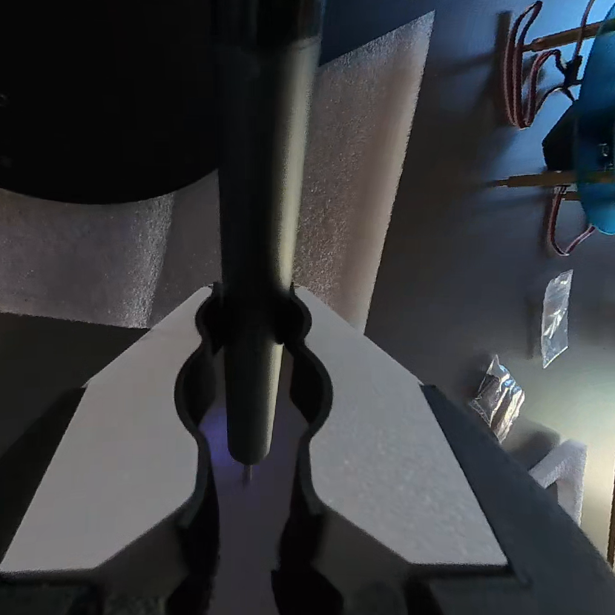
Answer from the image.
**Question:** In the actual world, the dark pen-shaped screwdriver located at x=266, y=141 is how far from pixel x=454, y=353?
[A] 240 millimeters
[B] 169 millimeters
[C] 342 millimeters
**Answer:** A

**Question:** In the actual world, pixel x=28, y=174 is how far from pixel x=450, y=466?
[A] 33 millimeters
[B] 65 millimeters
[C] 130 millimeters
**Answer:** C

**Question:** In the actual world, pixel x=152, y=528 is how far from pixel x=471, y=395?
[A] 287 millimeters
[B] 131 millimeters
**Answer:** A

**Question:** In the actual world, pixel x=483, y=342 is how far from pixel x=364, y=517?
[A] 571 millimeters
[B] 1211 millimeters
[C] 127 millimeters
[D] 270 millimeters
**Answer:** D

**Question:** How far is the dark pen-shaped screwdriver located at x=266, y=141 from where the picture was taken?
[A] 57 millimeters
[B] 87 millimeters
**Answer:** B

